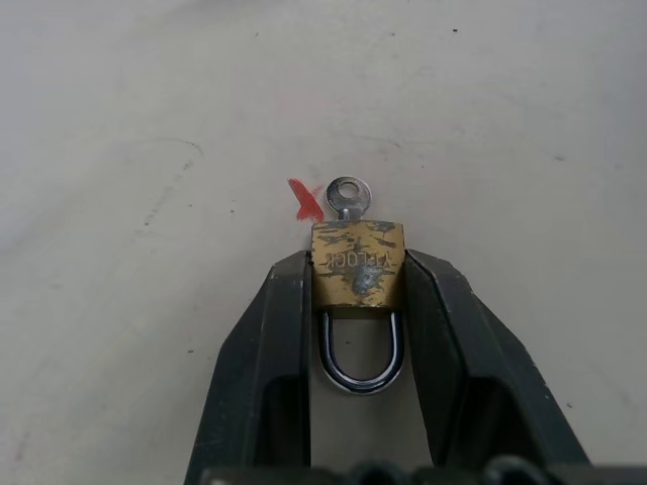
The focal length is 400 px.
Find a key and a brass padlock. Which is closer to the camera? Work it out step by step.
Key: pixel (348, 195), depth ≈ 11.6 cm
Brass padlock: pixel (357, 265), depth ≈ 9.1 cm
Depths: 9.1 < 11.6
Closer: brass padlock
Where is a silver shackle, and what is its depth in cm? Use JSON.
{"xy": [363, 360], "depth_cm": 9.4}
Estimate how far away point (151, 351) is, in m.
0.10
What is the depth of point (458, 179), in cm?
12.5
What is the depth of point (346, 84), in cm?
14.1
